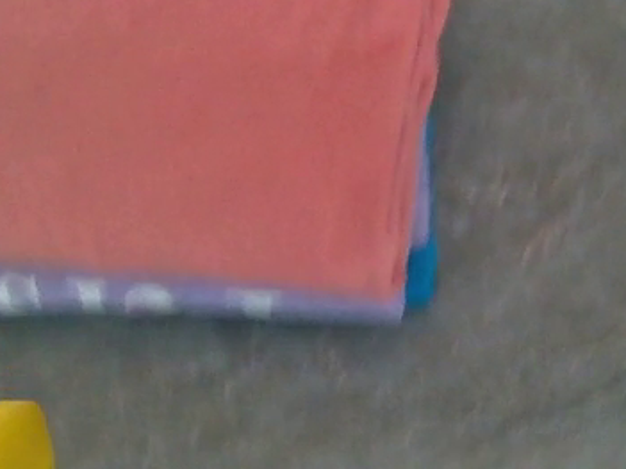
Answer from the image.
* **straight-line distance the point at 425,357 to the point at 589,320 (centimetres):** 7.1
* **d(the point at 8,109, the point at 279,459) (centimetres):** 18.5
* **the point at 16,170 depth from viewpoint (centimetres):** 29.2
* **d(the point at 16,170, the point at 491,156) (centimetres):** 21.2
* **the point at 491,156 range from camera (centimetres):** 33.6
* **the point at 421,152 depth (from camera) (centimetres):** 28.8
* **the point at 589,320 z-depth (centimetres):** 28.9
